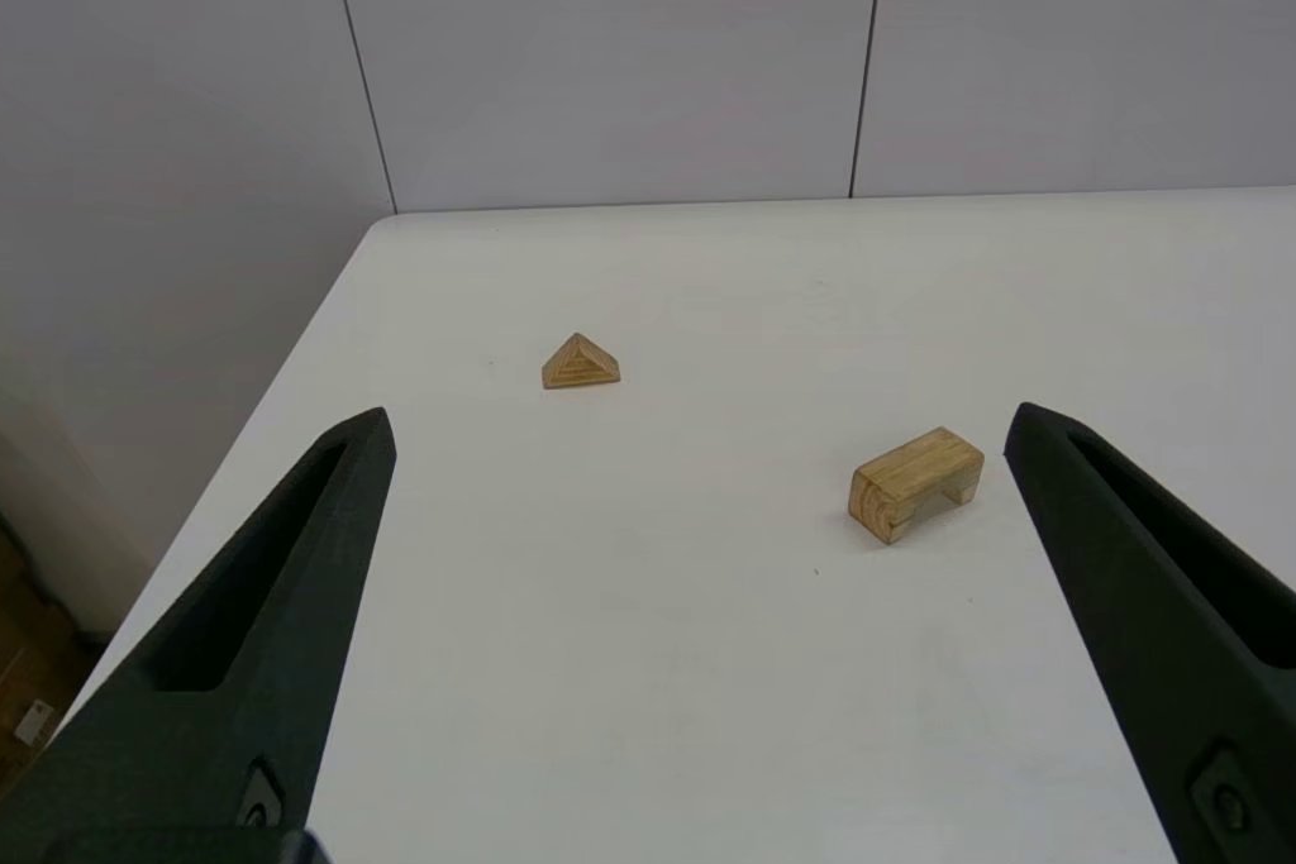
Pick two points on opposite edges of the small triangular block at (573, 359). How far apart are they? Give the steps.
Actual span ≈ 4.2 cm
Endpoints: (545, 362), (612, 356)
Apparent span = √((612 - 545)² + (362 - 356)²) = 67 px
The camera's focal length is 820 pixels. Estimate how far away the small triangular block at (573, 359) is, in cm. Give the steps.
Depth = focal length × actual span / apparent span = 820 × 4.2 / 67 = 51.4 cm
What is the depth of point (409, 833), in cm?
29.6
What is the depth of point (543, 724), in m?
0.329
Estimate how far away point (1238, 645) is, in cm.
7.8
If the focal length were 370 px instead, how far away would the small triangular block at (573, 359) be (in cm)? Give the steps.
Depth = focal length × actual span / apparent span = 370 × 4.2 / 67 = 23.2 cm
